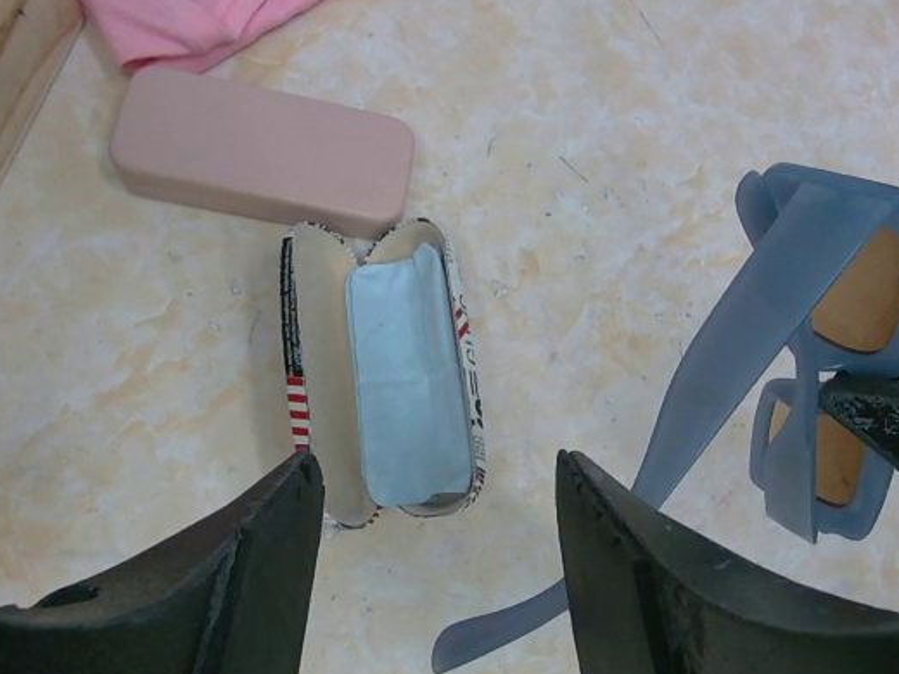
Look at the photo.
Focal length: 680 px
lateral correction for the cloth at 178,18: Left by 0.15 metres
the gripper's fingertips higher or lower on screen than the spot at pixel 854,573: Higher
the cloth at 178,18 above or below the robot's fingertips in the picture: Above
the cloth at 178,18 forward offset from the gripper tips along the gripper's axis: 0.32 metres
